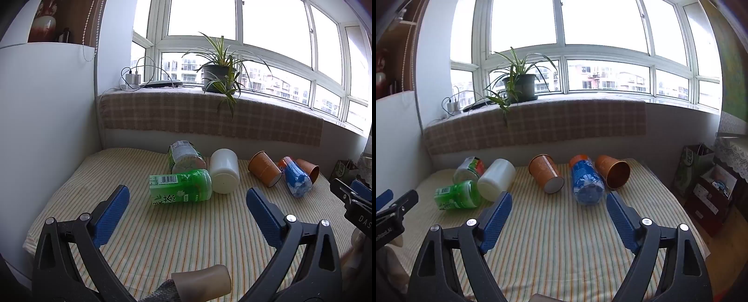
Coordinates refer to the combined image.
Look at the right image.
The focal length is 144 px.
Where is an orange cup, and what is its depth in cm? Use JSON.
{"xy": [547, 173], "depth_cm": 32.3}
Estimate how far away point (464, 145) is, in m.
0.47
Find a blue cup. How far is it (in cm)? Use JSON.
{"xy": [586, 183], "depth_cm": 26.7}
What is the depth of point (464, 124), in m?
0.44
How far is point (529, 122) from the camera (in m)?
0.45
